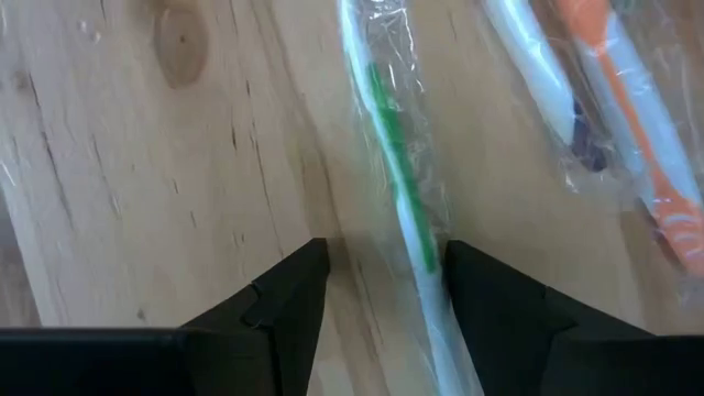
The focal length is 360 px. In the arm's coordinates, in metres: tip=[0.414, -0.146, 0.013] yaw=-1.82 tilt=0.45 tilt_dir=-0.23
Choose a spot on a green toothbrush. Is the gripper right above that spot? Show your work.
Green toothbrush: pixel (398, 188)
Spot straight below the gripper: (387, 263)
Gap right in the image: about 0.003 m
Gap up in the image: about 0.021 m
Image right, in the arm's axes = (cos(yaw), sin(yaw)) = (cos(-1.82), sin(-1.82)) = (-0.247, -0.969)
Image up, in the arm's axes = (-sin(yaw), cos(yaw)) = (0.969, -0.247)
Move = gap right * image right + gap up * image up = 0.003 * (-0.247, -0.969) + 0.021 * (0.969, -0.247) = (0.020, -0.008) m
Goal = tip + move = (0.414, -0.146) + (0.020, -0.008) = (0.434, -0.154) m
Distance to move = sqrt(0.020^2 + (-0.008)^2) = 0.022 m
Lined up (within 0.02 m)? 0.022 >= 0.02, so no
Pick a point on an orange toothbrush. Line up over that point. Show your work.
Orange toothbrush: pixel (627, 121)
Spot straight below the gripper: (387, 263)
Gap right in the image: about 0.071 m
Gap up in the image: about 0.042 m
Image right, in the arm's axes = (cos(yaw), sin(yaw)) = (cos(-1.82), sin(-1.82)) = (-0.247, -0.969)
Image up, in the arm's axes = (-sin(yaw), cos(yaw)) = (0.969, -0.247)
Move = gap right * image right + gap up * image up = 0.071 * (-0.247, -0.969) + 0.042 * (0.969, -0.247) = (0.023, -0.079) m
Goal = tip + move = (0.414, -0.146) + (0.023, -0.079) = (0.437, -0.225) m
Distance to move = sqrt(0.023^2 + (-0.079)^2) = 0.082 m
Already lined up (within 0.02 m)? 0.082 >= 0.02, so no
